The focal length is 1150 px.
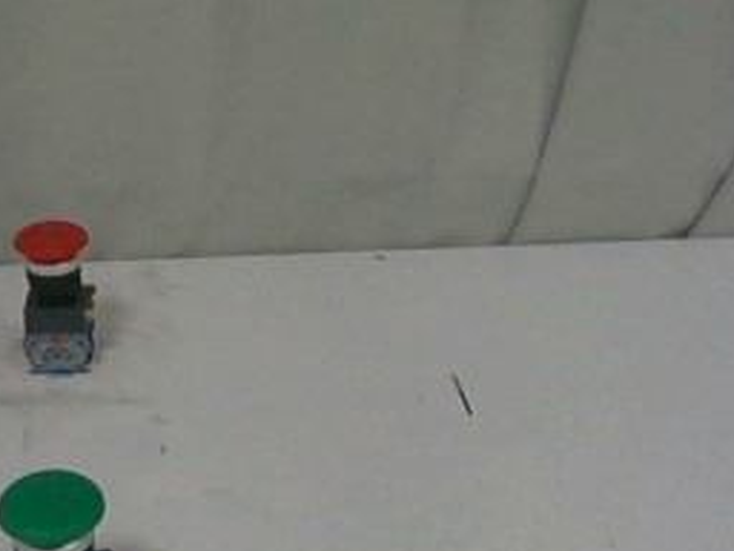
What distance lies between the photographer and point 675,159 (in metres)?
0.73

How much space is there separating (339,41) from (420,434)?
22.4 centimetres

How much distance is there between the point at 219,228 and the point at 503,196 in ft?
0.57

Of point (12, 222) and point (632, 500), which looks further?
point (12, 222)

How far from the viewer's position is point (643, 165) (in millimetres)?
727

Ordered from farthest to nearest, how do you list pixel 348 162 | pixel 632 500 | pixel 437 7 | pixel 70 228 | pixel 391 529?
pixel 348 162, pixel 437 7, pixel 70 228, pixel 632 500, pixel 391 529

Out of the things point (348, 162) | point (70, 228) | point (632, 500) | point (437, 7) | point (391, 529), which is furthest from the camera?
point (348, 162)

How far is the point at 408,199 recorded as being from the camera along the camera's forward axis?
71.4 cm

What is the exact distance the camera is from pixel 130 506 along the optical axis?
0.50m

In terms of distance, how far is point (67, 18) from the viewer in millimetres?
602

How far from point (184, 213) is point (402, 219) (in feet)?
0.44

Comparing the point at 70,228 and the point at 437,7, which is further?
the point at 437,7

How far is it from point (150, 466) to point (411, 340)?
0.589ft

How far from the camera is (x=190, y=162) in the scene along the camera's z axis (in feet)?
2.20

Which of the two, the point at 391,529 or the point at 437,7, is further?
the point at 437,7

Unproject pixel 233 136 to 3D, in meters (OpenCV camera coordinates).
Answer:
(-0.079, -0.081, 0.665)

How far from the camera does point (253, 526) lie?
0.50 meters

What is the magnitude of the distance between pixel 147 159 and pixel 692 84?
313 millimetres

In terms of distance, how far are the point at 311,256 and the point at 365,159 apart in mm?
74

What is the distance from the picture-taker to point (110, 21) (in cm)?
61.0

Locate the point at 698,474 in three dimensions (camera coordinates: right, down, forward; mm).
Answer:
(150, 93, 559)

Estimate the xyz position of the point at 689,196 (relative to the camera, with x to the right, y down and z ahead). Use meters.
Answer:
(0.194, -0.048, 0.751)

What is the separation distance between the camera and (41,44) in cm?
60.7
